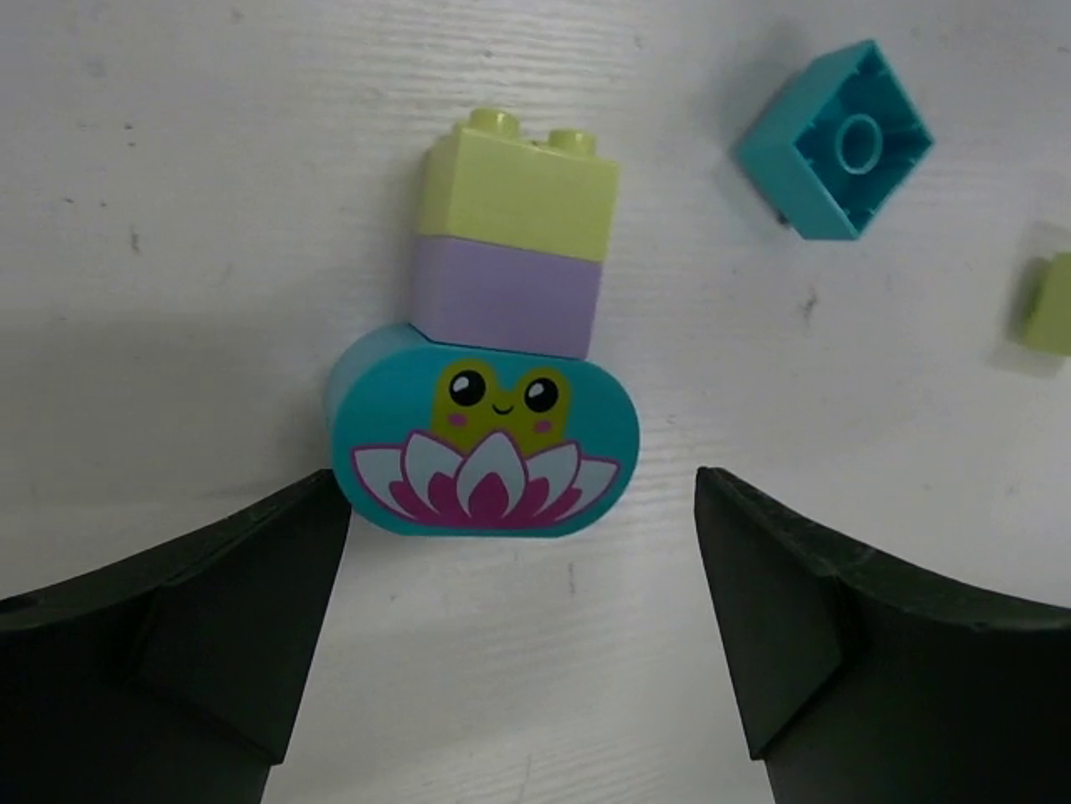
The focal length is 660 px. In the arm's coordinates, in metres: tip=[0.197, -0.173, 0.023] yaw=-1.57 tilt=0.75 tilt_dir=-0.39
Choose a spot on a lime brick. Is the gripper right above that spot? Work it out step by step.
Lime brick: pixel (521, 188)
Going straight down, the gripper lands at: (514, 482)
Offset right in the picture ≈ -0.003 m
Offset up in the picture ≈ 0.062 m
Picture right, in the arm's axes = (cos(yaw), sin(yaw)) = (cos(-1.57), sin(-1.57)) = (0.001, -1.000)
Picture up, in the arm's axes = (-sin(yaw), cos(yaw)) = (1.000, 0.001)
Move = offset right × picture right + offset up × picture up = -0.003 × (0.001, -1.000) + 0.062 × (1.000, 0.001) = (0.062, 0.003) m
Target = tip + move = (0.197, -0.173) + (0.062, 0.003) = (0.259, -0.170) m
Distance to move = √(0.062² + 0.003²) = 0.062 m
Lined up (within 0.02 m)? 0.062 ≥ 0.02, so no
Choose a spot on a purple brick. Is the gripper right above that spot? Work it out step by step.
Purple brick: pixel (504, 297)
Going straight down, the gripper lands at: (514, 482)
Offset right in the picture ≈ -0.006 m
Offset up in the picture ≈ 0.042 m
Picture right, in the arm's axes = (cos(yaw), sin(yaw)) = (cos(-1.57), sin(-1.57)) = (0.001, -1.000)
Picture up, in the arm's axes = (-sin(yaw), cos(yaw)) = (1.000, 0.001)
Move = offset right × picture right + offset up × picture up = -0.006 × (0.001, -1.000) + 0.042 × (1.000, 0.001) = (0.042, 0.006) m
Target = tip + move = (0.197, -0.173) + (0.042, 0.006) = (0.239, -0.167) m
Distance to move = √(0.042² + 0.006²) = 0.042 m
Lined up (within 0.02 m)? 0.042 ≥ 0.02, so no
